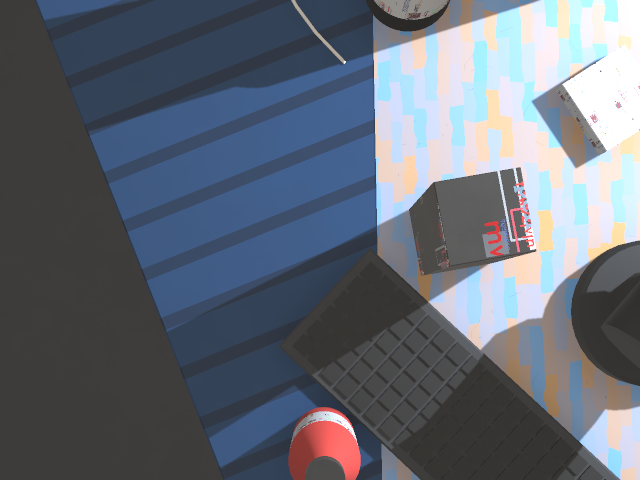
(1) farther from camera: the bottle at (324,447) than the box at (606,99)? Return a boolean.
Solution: false
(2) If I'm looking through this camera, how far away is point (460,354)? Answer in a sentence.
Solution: Point (460,354) sits 93.0 centimeters from the camera.
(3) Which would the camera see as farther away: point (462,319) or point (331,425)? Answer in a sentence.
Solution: Of point (462,319) and point (331,425), the camera is farther from point (462,319).
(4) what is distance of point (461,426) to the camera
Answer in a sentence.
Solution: The depth of point (461,426) is 92.8 centimeters.
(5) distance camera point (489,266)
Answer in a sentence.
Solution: From where the picture was taken, point (489,266) is about 95.2 centimeters away.
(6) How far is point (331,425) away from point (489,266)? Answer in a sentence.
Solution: Point (331,425) and point (489,266) are 25.1 centimeters apart.
